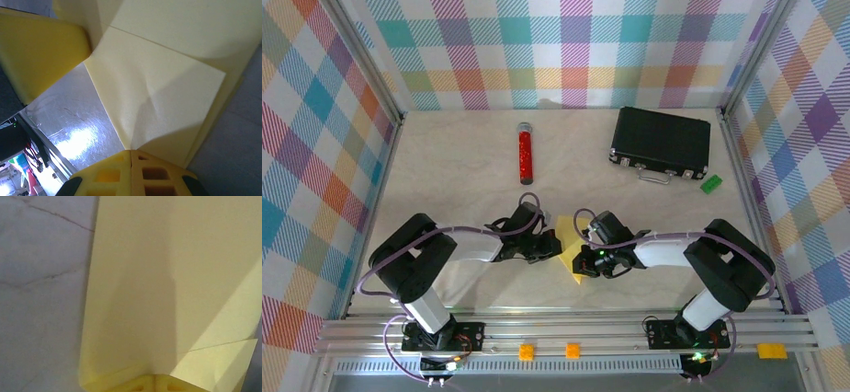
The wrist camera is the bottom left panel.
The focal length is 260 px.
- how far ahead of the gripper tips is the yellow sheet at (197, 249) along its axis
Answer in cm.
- Still 2.1 cm.
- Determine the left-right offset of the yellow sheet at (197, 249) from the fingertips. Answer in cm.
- From here, 1.5 cm to the right.
